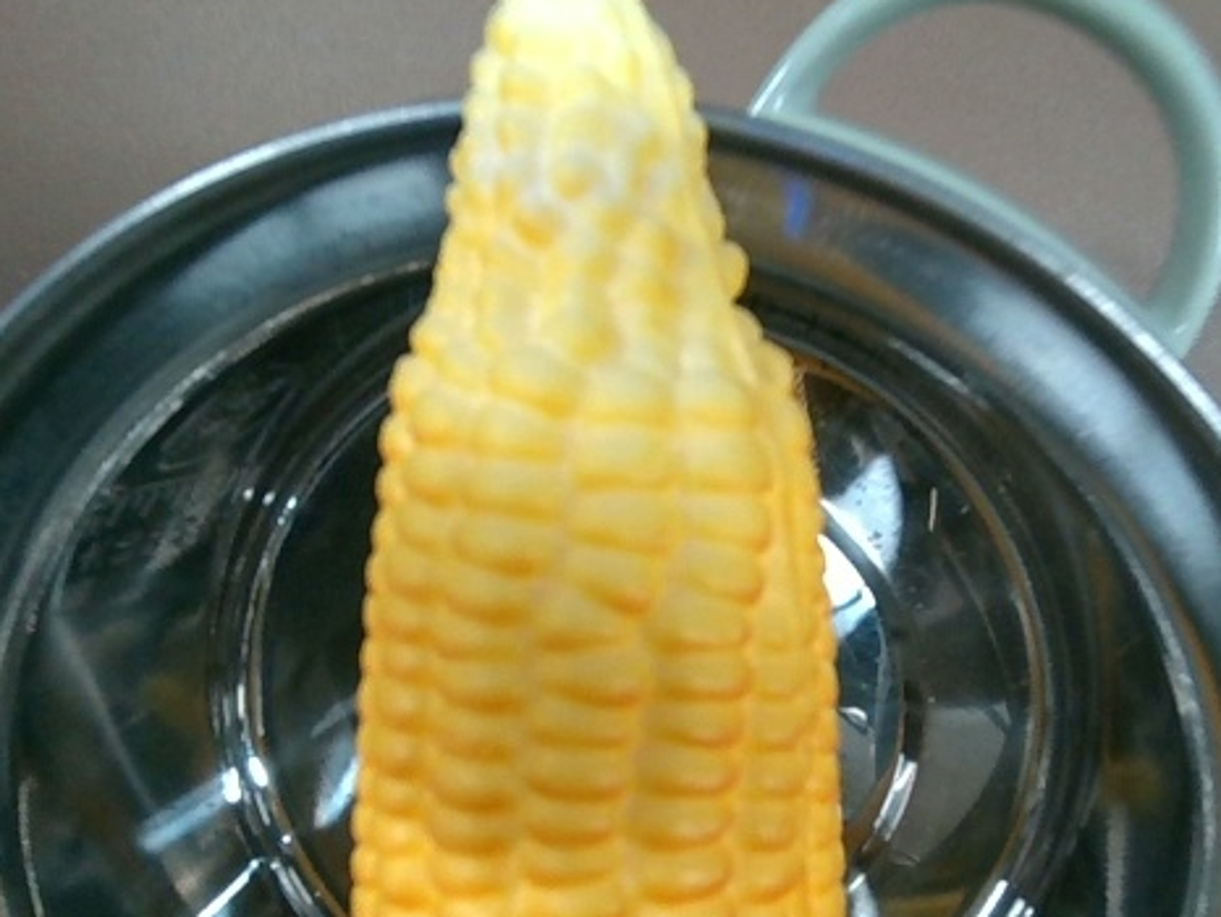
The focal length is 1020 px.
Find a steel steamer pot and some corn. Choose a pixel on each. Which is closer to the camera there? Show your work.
Steel steamer pot: pixel (1109, 742), depth ~ 17.3 cm
Corn: pixel (601, 860), depth ~ 9.4 cm
Comparison: 9.4 < 17.3
Closer to the camera: corn
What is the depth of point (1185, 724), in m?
0.155
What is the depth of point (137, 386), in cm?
14.2
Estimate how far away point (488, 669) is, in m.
0.094
